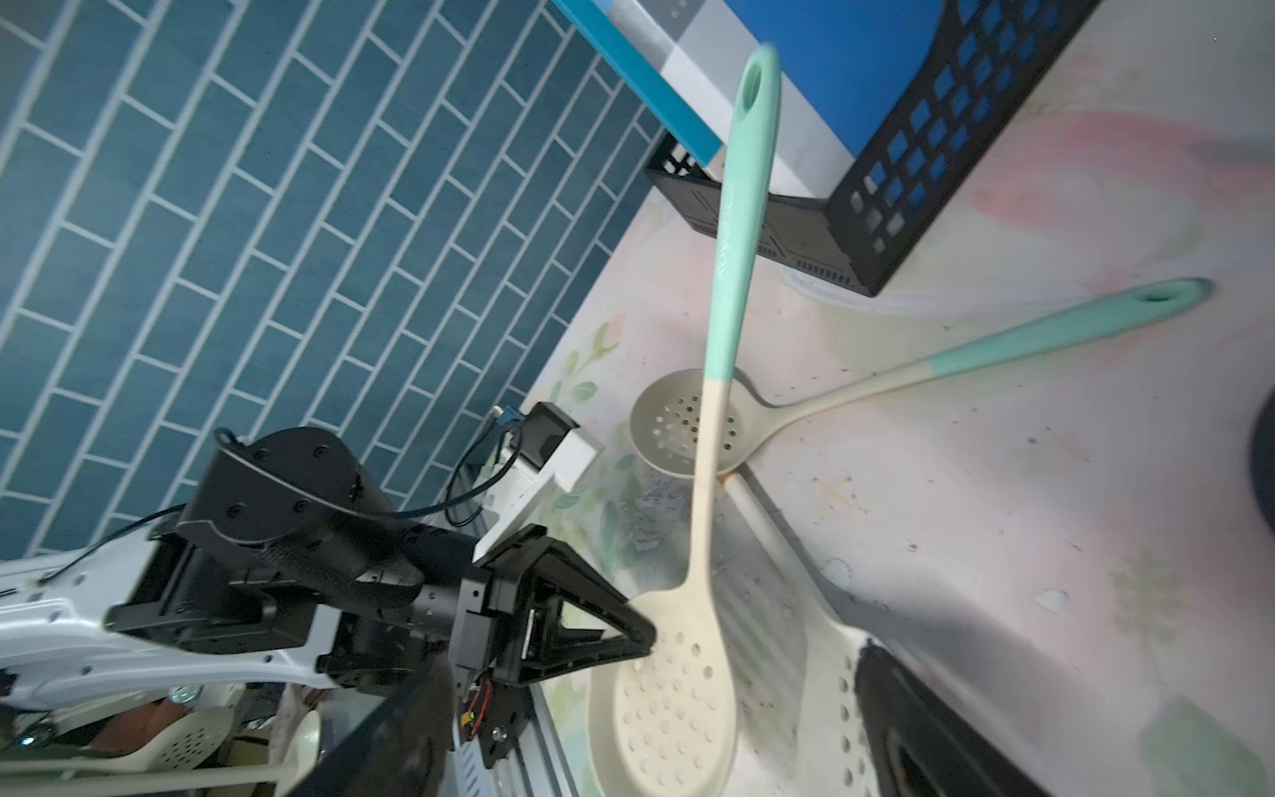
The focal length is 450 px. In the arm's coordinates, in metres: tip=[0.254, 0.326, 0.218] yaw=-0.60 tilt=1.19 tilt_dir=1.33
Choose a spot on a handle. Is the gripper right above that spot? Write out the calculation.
Handle: pixel (1153, 303)
Spot straight below the gripper: (918, 708)
Error right in the image ≈ 0.156 m
Error up in the image ≈ 0.156 m
Image right, in the arm's axes = (cos(yaw), sin(yaw)) = (cos(-0.60), sin(-0.60)) = (0.825, -0.565)
Image up, in the arm's axes = (-sin(yaw), cos(yaw)) = (0.565, 0.825)
Move = error right × image right + error up × image up = 0.156 × (0.825, -0.565) + 0.156 × (0.565, 0.825) = (0.217, 0.041) m
New position = tip + move = (0.254, 0.326) + (0.217, 0.041) = (0.471, 0.367) m
Distance to move = √(0.217² + 0.041²) = 0.221 m
Lined up (within 0.02 m)? 0.221 ≥ 0.02, so no
